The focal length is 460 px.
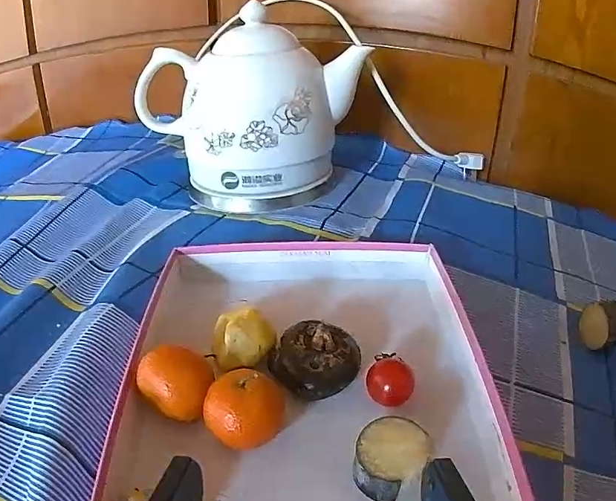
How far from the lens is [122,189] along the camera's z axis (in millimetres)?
473

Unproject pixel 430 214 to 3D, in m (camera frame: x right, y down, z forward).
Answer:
(0.116, -0.037, 0.428)

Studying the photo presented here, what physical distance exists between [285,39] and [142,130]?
35.4cm

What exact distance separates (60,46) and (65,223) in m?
0.45

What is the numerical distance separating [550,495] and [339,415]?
12.4cm

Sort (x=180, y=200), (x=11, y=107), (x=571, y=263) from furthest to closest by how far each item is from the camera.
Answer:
1. (x=11, y=107)
2. (x=180, y=200)
3. (x=571, y=263)

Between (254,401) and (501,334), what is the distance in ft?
0.62

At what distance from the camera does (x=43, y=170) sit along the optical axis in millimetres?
587

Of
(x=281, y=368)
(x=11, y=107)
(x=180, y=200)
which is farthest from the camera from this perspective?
(x=11, y=107)

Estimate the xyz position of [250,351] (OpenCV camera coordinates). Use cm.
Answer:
(-3.1, 5.5, 24.4)

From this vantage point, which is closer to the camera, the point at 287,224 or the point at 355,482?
the point at 355,482

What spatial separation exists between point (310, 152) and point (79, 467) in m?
0.33

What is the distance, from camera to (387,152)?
573 millimetres

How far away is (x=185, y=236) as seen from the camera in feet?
1.27

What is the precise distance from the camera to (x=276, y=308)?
0.31m

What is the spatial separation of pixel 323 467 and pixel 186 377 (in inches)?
3.18

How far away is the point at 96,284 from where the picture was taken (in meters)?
0.34

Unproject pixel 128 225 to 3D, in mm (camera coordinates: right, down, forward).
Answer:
(-170, -29, 413)

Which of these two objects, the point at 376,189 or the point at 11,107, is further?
the point at 11,107

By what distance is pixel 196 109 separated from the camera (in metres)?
0.41

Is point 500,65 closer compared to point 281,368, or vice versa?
point 281,368

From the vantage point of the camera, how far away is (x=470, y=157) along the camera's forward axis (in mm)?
518

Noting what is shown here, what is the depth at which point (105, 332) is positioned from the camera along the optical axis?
0.27 m
